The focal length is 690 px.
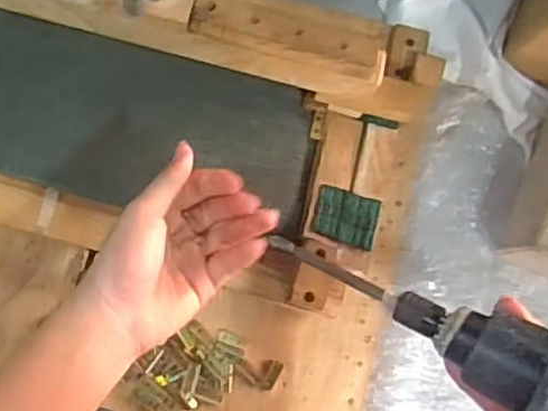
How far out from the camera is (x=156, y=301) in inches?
17.85

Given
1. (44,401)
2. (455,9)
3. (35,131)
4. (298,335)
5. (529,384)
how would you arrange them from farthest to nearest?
(455,9), (298,335), (35,131), (44,401), (529,384)

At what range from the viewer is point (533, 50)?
0.699 m

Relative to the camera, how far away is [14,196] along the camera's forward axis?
1.964 feet

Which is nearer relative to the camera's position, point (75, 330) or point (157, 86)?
point (75, 330)

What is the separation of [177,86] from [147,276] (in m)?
0.244

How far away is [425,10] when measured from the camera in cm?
74.5

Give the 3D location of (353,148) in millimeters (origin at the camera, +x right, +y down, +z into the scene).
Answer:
(71, -53, 666)

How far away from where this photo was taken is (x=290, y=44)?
580mm

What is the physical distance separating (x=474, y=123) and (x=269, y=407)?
1.150 feet

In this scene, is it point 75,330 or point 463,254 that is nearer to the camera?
point 75,330

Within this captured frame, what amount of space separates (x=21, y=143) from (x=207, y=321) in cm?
24.3

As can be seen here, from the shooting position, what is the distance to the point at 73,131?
61.1 cm

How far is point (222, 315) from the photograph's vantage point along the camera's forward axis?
0.663 m

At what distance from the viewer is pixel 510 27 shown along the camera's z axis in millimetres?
766

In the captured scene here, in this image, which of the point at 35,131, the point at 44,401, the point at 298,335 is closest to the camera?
the point at 44,401

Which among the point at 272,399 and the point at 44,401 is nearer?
the point at 44,401

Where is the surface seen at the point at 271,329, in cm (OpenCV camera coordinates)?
(-0.4, 11.8, 66.7)

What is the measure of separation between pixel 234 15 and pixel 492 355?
1.140ft

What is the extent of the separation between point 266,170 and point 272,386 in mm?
202

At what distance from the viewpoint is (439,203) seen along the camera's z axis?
730 mm

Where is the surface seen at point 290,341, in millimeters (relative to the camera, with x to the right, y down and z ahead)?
(14, 128, 667)

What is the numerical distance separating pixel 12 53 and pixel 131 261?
0.296 meters
